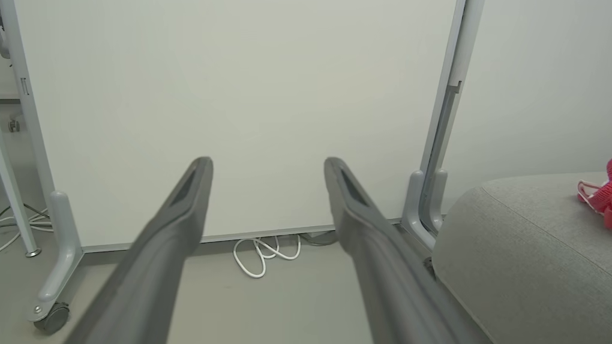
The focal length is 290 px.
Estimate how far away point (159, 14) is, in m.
0.594
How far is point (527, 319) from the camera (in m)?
0.429
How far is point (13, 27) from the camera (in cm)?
55.2
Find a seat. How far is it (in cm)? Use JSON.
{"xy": [551, 277], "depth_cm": 40.5}
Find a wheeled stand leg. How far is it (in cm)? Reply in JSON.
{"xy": [47, 313], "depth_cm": 58.4}
